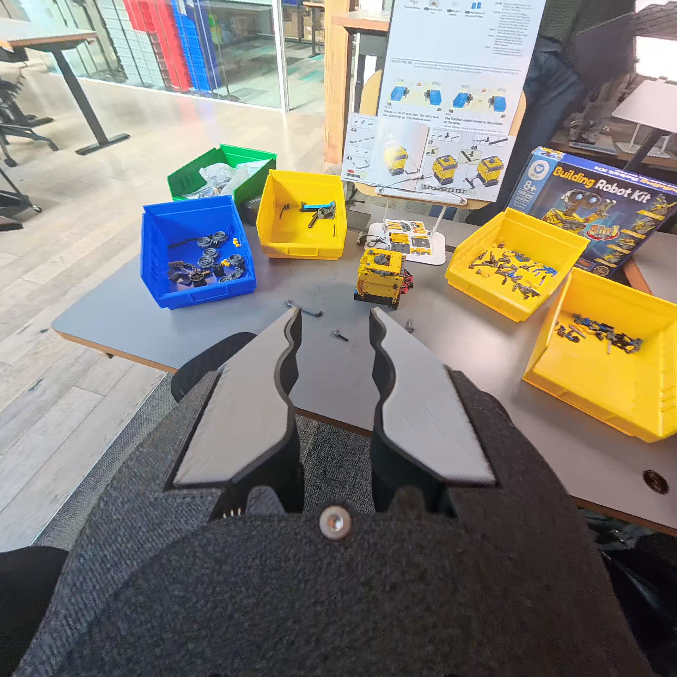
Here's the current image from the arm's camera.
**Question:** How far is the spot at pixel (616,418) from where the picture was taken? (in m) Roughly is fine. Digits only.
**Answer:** 0.47

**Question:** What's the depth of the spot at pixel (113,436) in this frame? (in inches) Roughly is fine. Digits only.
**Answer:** 44

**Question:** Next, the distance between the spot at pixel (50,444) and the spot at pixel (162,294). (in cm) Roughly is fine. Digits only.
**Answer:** 99

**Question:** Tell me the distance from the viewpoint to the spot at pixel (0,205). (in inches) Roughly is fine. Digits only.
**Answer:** 74

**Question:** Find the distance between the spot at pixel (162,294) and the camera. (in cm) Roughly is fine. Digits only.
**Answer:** 61

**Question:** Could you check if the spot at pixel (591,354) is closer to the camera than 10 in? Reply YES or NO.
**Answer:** NO.

